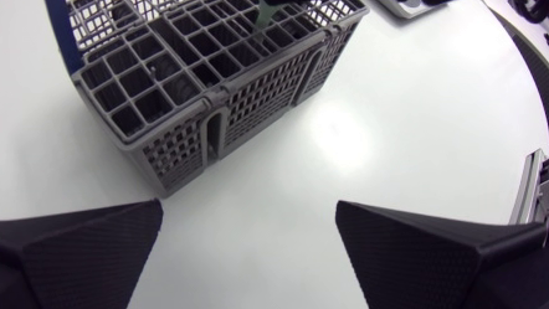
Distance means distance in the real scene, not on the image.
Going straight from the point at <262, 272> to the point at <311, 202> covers 3.0 in.
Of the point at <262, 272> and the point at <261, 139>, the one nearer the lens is the point at <262, 272>.
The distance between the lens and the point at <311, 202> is 10.1 in.
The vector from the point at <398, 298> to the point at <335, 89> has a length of 10.7 in.
